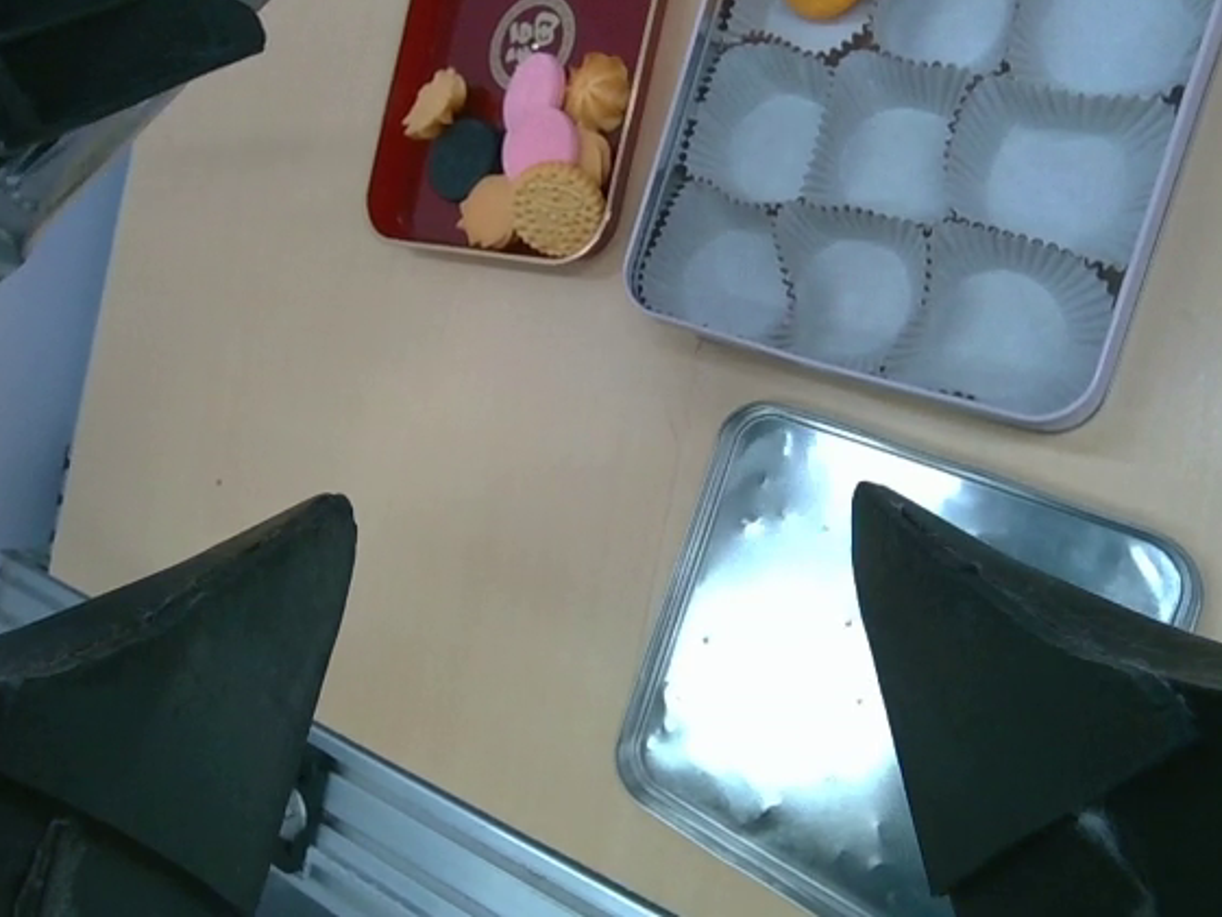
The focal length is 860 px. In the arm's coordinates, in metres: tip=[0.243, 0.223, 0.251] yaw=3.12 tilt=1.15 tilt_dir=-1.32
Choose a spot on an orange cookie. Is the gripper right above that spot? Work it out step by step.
Orange cookie: pixel (560, 208)
Where the gripper would land: (915, 542)
Error right in the image ≈ -0.143 m
Error up in the image ≈ 0.160 m
Image right, in the arm's axes = (cos(yaw), sin(yaw)) = (cos(3.12), sin(3.12)) = (-1.000, 0.022)
Image up, in the arm's axes = (-sin(yaw), cos(yaw)) = (-0.022, -1.000)
Move = error right * image right + error up * image up = -0.143 * (-1.000, 0.022) + 0.160 * (-0.022, -1.000) = (0.139, -0.163) m
Target = tip + move = (0.243, 0.223) + (0.139, -0.163) = (0.382, 0.060) m
Distance to move = sqrt(0.139^2 + (-0.163)^2) = 0.214 m
Lined up (within 0.02 m)? 0.214 >= 0.02, so no
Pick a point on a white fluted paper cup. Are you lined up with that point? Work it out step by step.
White fluted paper cup: pixel (1057, 166)
Where the gripper would land: (915, 542)
Error right in the image ≈ 0.067 m
Error up in the image ≈ 0.136 m
Image right, in the arm's axes = (cos(yaw), sin(yaw)) = (cos(3.12), sin(3.12)) = (-1.000, 0.022)
Image up, in the arm's axes = (-sin(yaw), cos(yaw)) = (-0.022, -1.000)
Move = error right * image right + error up * image up = 0.067 * (-1.000, 0.022) + 0.136 * (-0.022, -1.000) = (-0.070, -0.135) m
Target = tip + move = (0.243, 0.223) + (-0.070, -0.135) = (0.173, 0.088) m
Distance to move = sqrt((-0.070)^2 + (-0.135)^2) = 0.152 m
Lined up (within 0.02 m)? 0.152 >= 0.02, so no
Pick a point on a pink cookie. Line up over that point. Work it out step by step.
Pink cookie: pixel (545, 133)
Where the gripper would land: (915, 542)
Error right in the image ≈ -0.149 m
Error up in the image ≈ 0.198 m
Image right, in the arm's axes = (cos(yaw), sin(yaw)) = (cos(3.12), sin(3.12)) = (-1.000, 0.022)
Image up, in the arm's axes = (-sin(yaw), cos(yaw)) = (-0.022, -1.000)
Move = error right * image right + error up * image up = -0.149 * (-1.000, 0.022) + 0.198 * (-0.022, -1.000) = (0.145, -0.201) m
Target = tip + move = (0.243, 0.223) + (0.145, -0.201) = (0.388, 0.022) m
Distance to move = sqrt(0.145^2 + (-0.201)^2) = 0.248 m
Lined up to begin with (within 0.02 m)? 0.248 >= 0.02, so no
